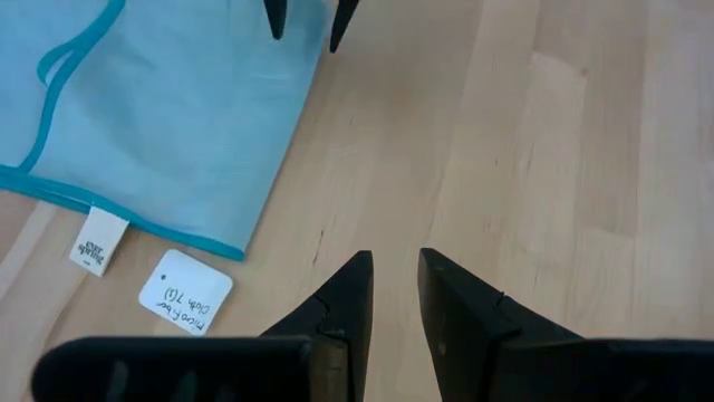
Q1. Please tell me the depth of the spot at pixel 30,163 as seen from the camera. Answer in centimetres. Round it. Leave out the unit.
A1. 22

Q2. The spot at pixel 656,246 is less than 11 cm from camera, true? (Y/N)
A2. N

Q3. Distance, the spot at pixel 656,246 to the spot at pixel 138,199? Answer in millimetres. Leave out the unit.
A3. 345

